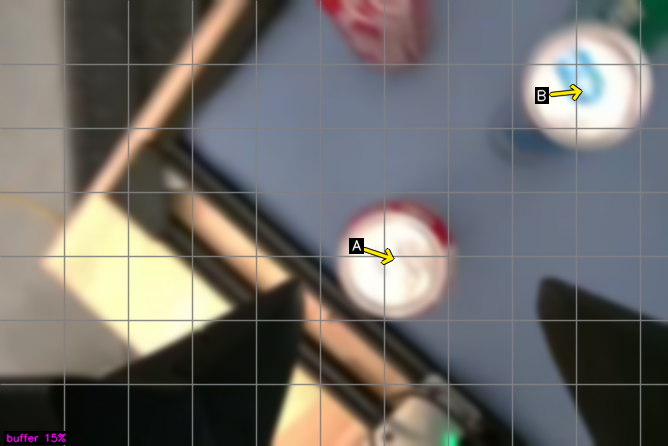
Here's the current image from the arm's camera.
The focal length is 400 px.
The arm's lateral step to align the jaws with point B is 8 centimetres to the right.
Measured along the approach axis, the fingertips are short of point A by 10 centimetres.
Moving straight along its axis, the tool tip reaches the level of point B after 9 centimetres.
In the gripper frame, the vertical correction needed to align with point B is 5 centimetres up.
